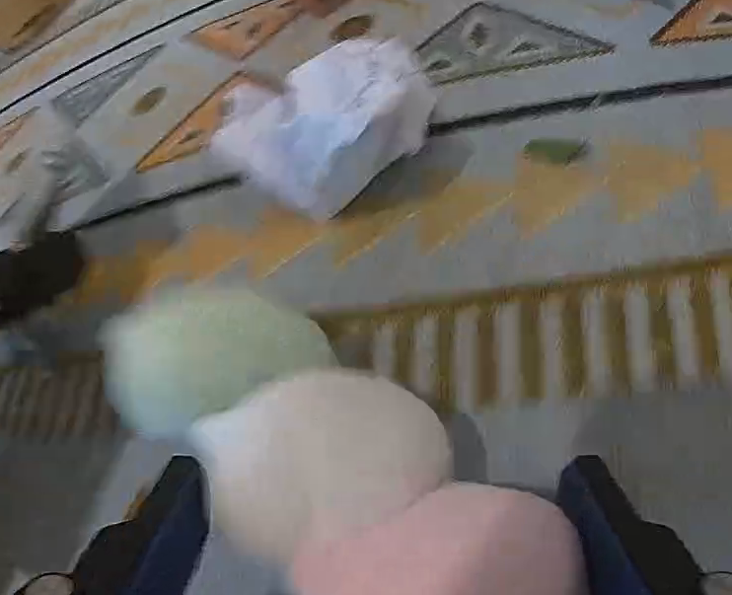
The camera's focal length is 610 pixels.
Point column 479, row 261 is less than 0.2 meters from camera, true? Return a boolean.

True

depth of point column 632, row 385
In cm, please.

12.5 centimeters.

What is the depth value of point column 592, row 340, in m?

0.133 meters.

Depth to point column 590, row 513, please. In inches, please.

3.7 inches.

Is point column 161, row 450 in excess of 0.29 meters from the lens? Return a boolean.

False

